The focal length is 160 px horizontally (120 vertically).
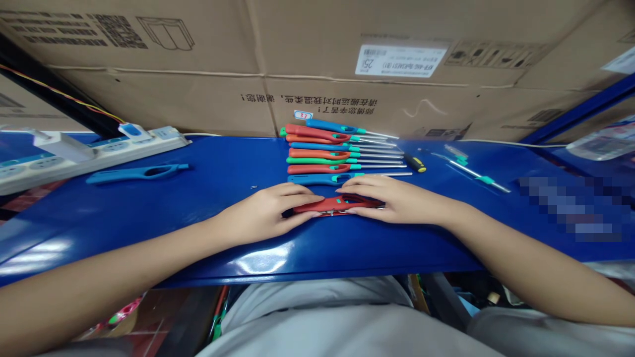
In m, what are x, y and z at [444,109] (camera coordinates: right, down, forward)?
(0.285, -0.213, 0.373)

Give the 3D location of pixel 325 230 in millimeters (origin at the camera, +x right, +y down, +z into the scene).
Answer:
(5, 109, 253)

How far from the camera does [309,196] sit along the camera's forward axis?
0.730ft

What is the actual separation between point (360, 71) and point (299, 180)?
28.4cm

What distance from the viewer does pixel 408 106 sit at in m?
0.361

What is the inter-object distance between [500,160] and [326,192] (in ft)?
2.102

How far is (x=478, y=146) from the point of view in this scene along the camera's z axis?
48.8 cm

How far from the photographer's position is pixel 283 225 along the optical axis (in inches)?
8.13

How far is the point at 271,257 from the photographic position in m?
0.244

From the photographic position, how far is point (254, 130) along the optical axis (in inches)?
16.14

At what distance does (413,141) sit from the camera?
449mm

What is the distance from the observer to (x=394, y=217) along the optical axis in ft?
0.725

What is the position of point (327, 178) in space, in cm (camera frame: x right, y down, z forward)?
(1.0, 0.0, 30.9)

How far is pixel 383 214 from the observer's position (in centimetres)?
23.0
